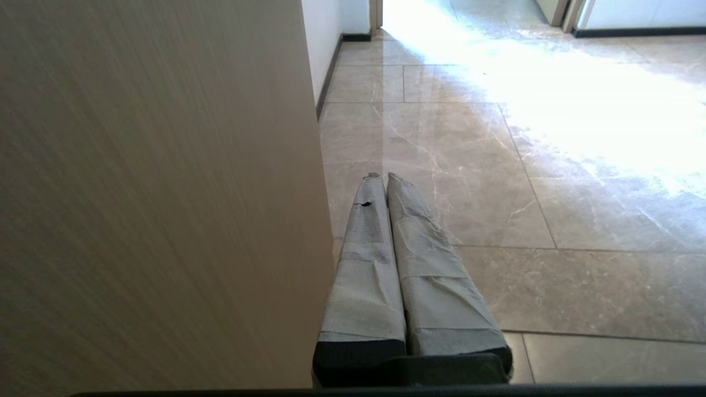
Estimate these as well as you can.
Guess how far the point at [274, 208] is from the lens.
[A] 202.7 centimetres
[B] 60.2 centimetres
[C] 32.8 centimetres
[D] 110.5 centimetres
C
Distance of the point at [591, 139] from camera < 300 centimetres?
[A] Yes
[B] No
A
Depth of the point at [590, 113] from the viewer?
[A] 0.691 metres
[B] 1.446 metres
B
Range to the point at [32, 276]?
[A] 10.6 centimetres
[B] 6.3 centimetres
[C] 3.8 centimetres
A
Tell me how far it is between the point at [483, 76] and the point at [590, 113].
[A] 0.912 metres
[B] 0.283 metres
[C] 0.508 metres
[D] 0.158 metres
C
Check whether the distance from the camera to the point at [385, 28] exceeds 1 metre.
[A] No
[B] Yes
B
